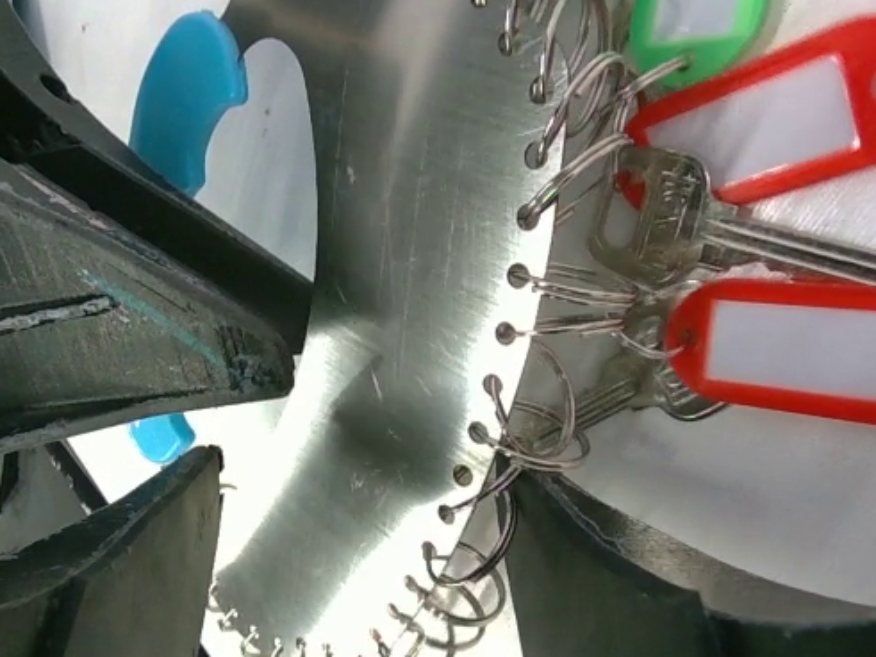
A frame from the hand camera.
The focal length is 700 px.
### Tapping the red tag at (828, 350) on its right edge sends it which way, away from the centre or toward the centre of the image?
toward the centre

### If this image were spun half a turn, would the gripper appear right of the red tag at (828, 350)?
yes

